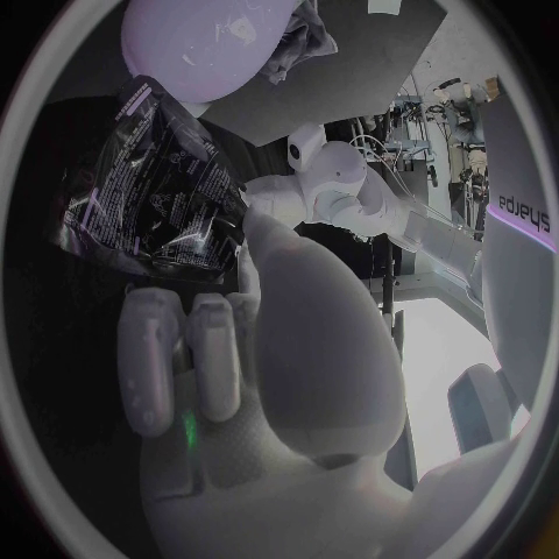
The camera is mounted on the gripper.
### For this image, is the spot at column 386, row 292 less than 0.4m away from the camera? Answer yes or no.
No

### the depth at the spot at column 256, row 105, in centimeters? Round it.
35

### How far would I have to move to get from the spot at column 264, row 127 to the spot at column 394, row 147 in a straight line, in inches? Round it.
46

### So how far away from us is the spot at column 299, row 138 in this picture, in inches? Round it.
8

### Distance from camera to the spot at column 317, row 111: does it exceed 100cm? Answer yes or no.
No

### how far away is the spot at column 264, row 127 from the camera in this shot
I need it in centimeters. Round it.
48

